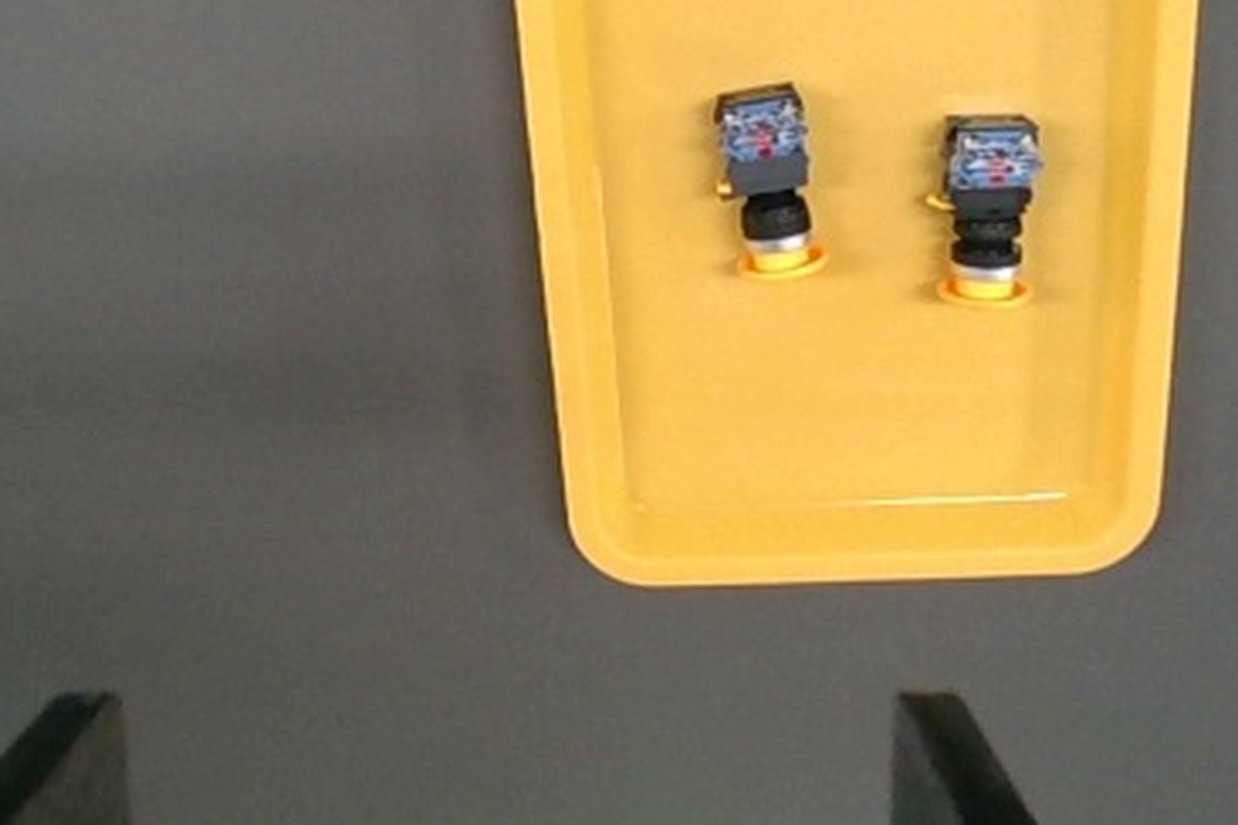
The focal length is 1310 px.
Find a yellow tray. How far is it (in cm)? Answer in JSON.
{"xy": [837, 424], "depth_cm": 61.0}
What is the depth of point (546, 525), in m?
0.64
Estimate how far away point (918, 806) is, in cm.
13.8
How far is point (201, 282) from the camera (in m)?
0.62
